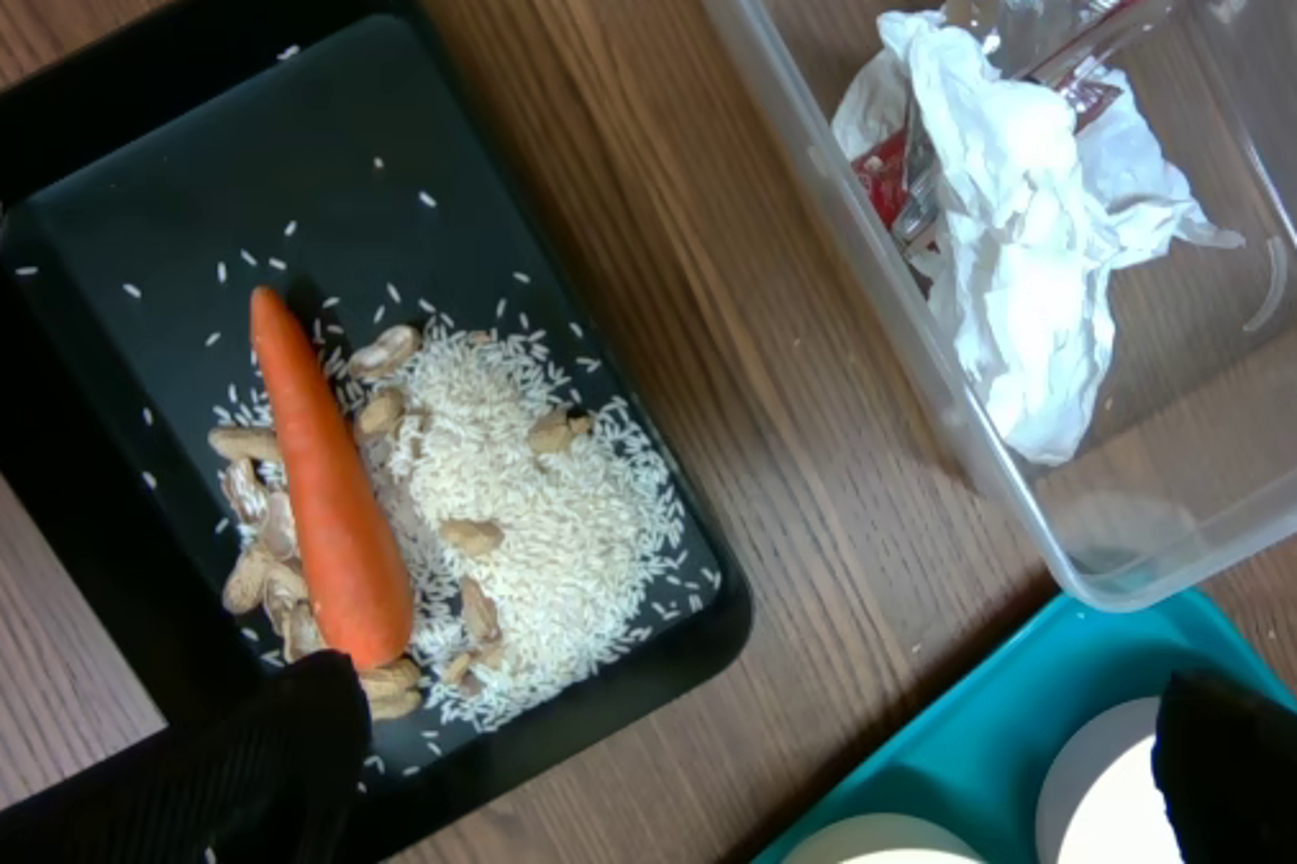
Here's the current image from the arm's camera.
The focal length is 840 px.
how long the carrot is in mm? 134
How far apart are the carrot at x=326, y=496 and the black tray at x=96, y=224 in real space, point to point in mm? 129
